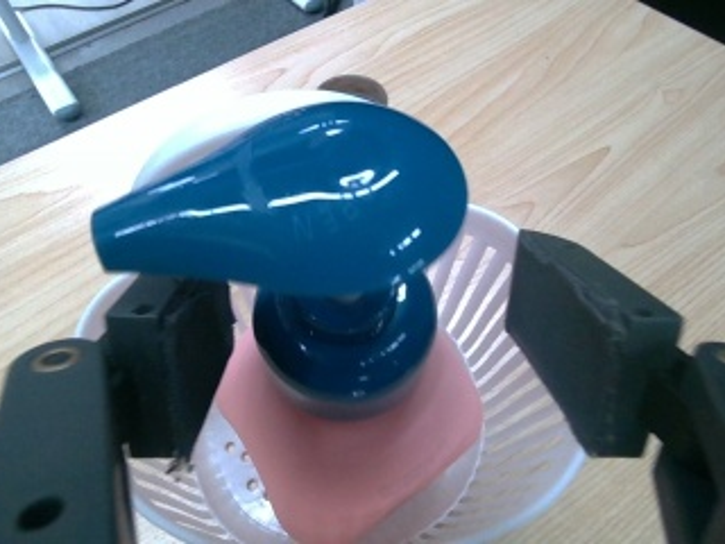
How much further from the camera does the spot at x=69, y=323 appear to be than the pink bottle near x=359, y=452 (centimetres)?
12.6 centimeters
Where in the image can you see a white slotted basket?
x=529, y=452
